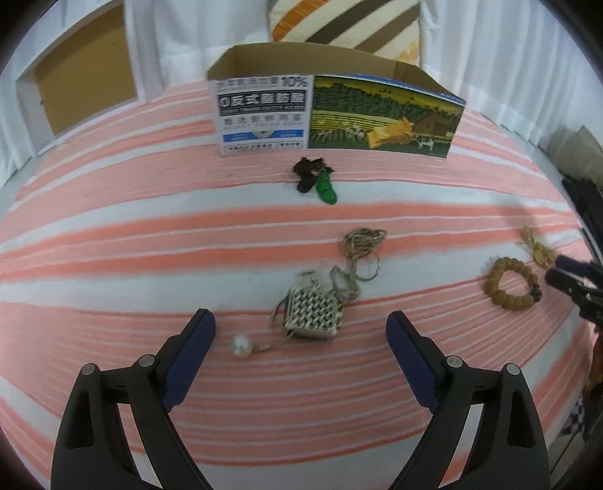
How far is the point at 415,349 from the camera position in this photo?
0.077 m

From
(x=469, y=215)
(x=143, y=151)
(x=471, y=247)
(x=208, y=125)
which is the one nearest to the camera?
(x=471, y=247)

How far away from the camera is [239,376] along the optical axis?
0.329 ft

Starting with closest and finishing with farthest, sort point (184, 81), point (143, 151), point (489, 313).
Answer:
point (489, 313), point (143, 151), point (184, 81)

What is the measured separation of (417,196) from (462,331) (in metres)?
0.126

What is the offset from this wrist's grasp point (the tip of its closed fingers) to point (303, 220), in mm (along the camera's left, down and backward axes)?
(-3, -55, -33)

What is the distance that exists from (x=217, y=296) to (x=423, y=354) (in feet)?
0.357

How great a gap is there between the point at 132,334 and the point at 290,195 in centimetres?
15.0

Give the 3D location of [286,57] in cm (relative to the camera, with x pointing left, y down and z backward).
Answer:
(2.1, -30.1, -27.2)

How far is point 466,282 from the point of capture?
13.9 cm

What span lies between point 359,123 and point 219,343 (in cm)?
22.0

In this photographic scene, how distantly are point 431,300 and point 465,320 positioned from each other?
0.031 m

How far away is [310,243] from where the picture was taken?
5.99 inches

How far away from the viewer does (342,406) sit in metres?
0.093

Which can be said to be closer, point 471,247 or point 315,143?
point 471,247

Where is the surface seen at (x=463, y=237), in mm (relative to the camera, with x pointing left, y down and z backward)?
(-143, -11, -165)

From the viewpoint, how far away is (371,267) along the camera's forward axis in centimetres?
14.3

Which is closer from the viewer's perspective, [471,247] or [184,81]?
[471,247]

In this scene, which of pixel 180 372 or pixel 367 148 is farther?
pixel 367 148

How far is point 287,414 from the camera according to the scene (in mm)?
90

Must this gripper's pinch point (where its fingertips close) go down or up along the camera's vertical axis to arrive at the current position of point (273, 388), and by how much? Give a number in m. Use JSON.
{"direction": "down", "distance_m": 0.033}

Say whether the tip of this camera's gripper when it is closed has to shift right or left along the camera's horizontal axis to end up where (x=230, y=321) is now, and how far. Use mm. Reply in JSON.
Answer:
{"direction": "left", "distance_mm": 37}

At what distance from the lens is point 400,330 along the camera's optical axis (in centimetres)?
9.3

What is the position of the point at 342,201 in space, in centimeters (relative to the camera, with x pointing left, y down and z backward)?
(-3.4, -3.7, -17.8)

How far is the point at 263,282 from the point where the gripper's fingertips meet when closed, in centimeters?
2.6

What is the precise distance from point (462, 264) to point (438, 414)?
141 millimetres

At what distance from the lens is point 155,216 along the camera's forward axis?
0.160 metres
